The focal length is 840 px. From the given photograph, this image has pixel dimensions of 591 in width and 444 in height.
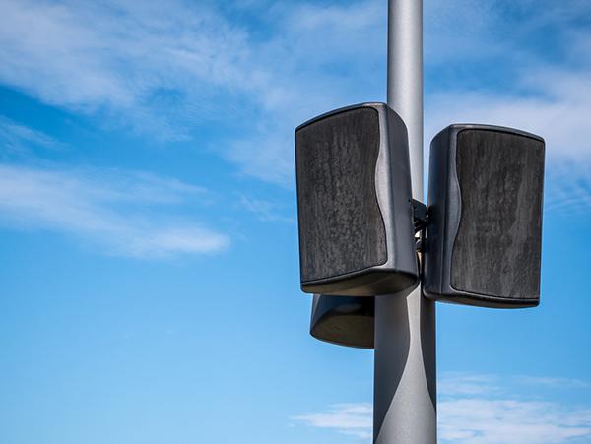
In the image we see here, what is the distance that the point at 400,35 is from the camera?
198 inches

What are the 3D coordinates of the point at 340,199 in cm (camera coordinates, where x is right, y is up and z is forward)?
(21, 11, 397)

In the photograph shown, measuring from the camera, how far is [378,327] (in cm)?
464

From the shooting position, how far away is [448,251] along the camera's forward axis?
403 centimetres

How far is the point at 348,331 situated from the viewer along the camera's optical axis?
5.55m

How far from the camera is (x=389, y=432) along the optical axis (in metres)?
4.29

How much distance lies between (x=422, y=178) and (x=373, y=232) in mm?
956

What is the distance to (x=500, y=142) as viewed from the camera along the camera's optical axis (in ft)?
13.5

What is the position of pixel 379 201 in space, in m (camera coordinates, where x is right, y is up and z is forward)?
(0.39, 0.10, 3.88)

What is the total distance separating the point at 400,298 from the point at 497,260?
0.68 meters

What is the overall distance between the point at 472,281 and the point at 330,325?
166 cm

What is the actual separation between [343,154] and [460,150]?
1.93ft

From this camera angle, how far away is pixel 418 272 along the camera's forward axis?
4.11 metres

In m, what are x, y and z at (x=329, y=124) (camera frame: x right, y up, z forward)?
(0.16, 0.47, 4.07)

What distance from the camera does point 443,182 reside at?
416cm

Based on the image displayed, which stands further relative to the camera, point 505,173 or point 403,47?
point 403,47

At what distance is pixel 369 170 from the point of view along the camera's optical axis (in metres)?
3.92

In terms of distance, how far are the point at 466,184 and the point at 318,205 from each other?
0.72 meters

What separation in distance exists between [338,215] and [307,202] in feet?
0.75

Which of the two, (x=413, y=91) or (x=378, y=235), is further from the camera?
(x=413, y=91)
